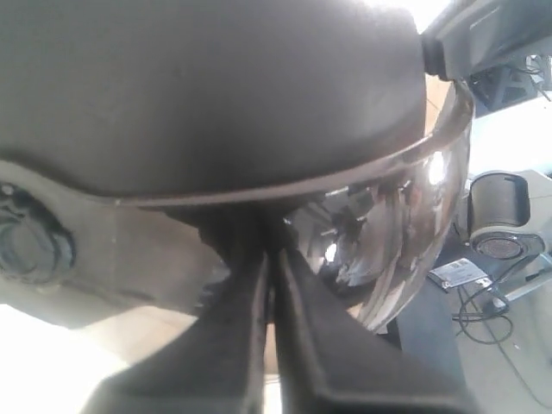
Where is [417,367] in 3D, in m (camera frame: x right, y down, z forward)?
(0.021, 0.026, 0.062)

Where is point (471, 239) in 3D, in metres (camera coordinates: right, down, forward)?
(0.226, 0.059, 0.491)

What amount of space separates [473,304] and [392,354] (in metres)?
0.607

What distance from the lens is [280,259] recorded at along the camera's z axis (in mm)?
109

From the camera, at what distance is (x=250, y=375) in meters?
0.058

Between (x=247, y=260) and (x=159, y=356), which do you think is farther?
(x=247, y=260)

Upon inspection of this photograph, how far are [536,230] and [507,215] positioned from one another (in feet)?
0.103

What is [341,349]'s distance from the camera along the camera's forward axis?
0.068 m

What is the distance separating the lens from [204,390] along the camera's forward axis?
5.3 cm

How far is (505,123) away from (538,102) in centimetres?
10.6

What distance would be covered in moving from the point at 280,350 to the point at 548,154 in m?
1.478

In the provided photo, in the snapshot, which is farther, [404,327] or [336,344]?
[404,327]

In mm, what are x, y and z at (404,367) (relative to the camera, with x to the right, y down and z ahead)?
(19, 26, 62)

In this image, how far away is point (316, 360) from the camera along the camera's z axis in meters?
0.064

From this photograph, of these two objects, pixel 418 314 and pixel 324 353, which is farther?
pixel 418 314

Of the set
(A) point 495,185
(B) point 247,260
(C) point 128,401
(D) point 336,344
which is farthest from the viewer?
(A) point 495,185

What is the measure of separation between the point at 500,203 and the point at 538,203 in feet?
0.132

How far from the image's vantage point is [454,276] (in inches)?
22.34

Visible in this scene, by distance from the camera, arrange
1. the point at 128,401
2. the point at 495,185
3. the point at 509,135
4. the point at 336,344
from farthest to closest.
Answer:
the point at 509,135
the point at 495,185
the point at 336,344
the point at 128,401

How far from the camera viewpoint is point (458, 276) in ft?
1.856

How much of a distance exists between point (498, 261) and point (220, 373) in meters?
0.546

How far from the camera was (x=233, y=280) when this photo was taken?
3.79 inches

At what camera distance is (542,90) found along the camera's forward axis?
1300mm
